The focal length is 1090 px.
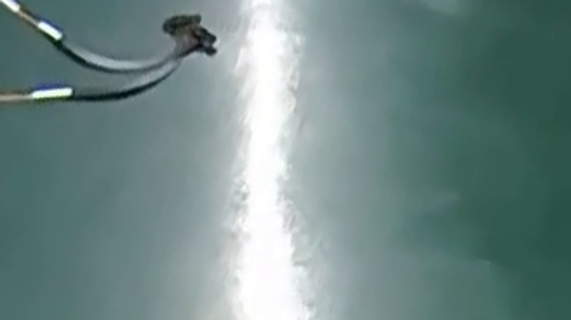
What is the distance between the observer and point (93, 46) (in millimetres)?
291

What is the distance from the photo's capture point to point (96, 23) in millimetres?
298

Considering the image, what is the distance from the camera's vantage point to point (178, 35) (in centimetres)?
29.5

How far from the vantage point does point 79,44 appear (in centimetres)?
29.2

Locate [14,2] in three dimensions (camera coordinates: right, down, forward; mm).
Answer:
(-78, -45, 309)

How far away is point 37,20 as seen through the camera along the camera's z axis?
0.996 feet

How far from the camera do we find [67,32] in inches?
11.66

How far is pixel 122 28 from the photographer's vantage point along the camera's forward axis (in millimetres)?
297

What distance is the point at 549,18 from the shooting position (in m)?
0.324

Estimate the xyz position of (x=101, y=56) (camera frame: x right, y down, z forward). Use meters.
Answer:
(-0.049, -0.028, 0.290)

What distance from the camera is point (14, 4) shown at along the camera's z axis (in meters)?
0.308
